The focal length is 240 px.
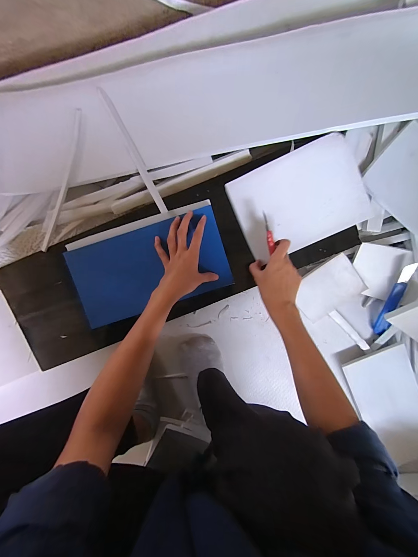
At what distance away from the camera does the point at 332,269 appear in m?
0.492

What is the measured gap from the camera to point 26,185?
0.499 m

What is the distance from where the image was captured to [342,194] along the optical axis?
0.440 meters

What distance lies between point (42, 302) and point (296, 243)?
1.750 ft

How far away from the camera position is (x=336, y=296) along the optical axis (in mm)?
511

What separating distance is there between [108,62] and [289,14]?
1.251ft

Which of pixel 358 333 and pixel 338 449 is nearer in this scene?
pixel 338 449

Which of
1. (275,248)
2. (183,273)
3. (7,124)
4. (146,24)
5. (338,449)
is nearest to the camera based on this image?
(338,449)

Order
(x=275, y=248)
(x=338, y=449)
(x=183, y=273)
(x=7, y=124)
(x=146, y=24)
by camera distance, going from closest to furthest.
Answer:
(x=338, y=449) < (x=183, y=273) < (x=275, y=248) < (x=7, y=124) < (x=146, y=24)

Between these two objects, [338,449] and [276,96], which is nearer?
[338,449]

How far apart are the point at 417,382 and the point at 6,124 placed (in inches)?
40.07

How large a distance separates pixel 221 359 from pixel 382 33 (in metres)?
0.707

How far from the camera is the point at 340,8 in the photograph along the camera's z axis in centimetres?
50.6

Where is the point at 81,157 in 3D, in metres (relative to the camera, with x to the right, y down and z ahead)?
(-0.253, -0.239, 0.477)

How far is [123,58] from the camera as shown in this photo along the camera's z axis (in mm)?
483

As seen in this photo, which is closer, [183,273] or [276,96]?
[183,273]

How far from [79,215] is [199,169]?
10.04 inches

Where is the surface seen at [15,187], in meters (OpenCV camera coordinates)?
(-0.403, -0.189, 0.496)

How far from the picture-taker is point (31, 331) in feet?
1.615

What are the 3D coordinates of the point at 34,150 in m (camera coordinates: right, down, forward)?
(-0.351, -0.255, 0.483)

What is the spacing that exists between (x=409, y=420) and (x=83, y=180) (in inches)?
35.07

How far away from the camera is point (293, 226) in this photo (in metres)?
0.457

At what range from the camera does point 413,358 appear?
0.535 metres
